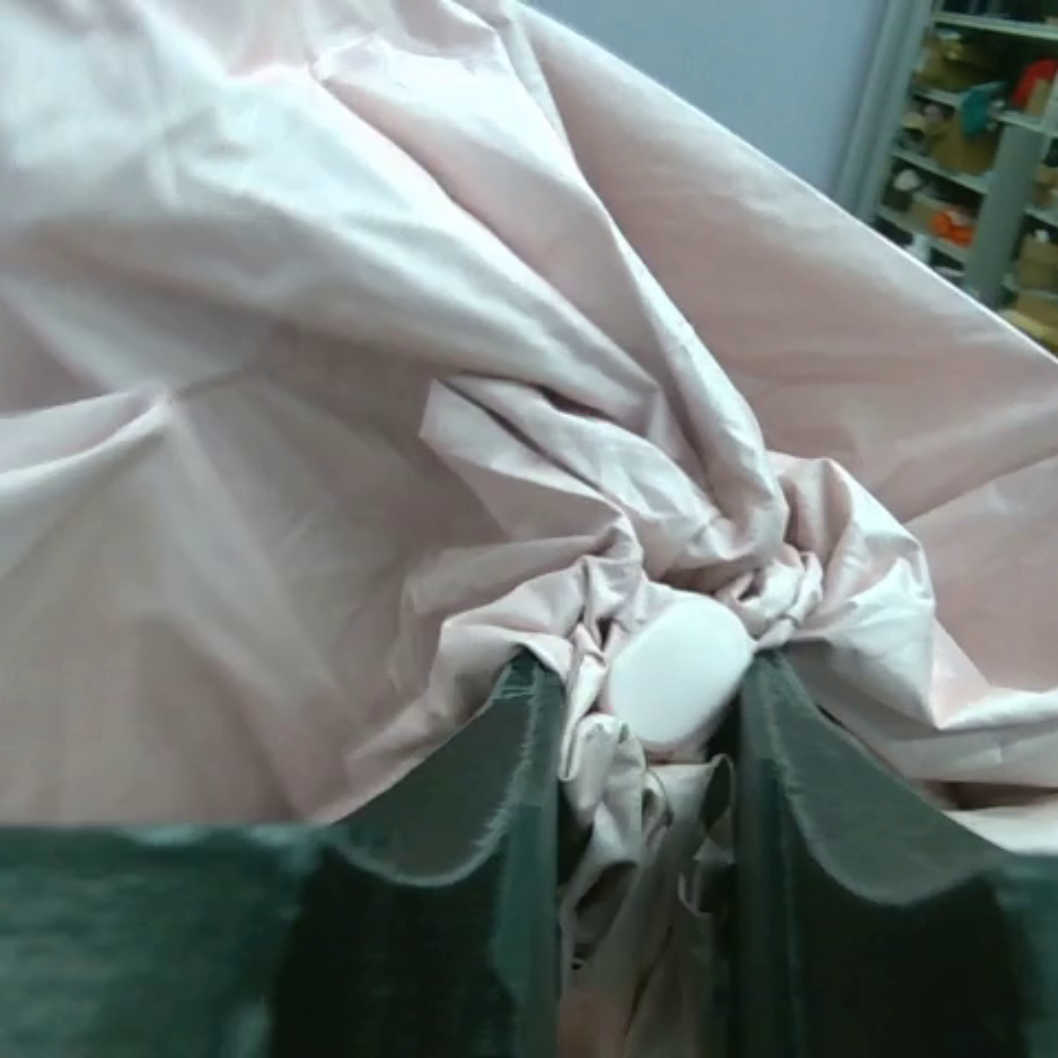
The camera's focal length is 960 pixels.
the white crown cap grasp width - 1.5 centimetres
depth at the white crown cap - 13.2 centimetres
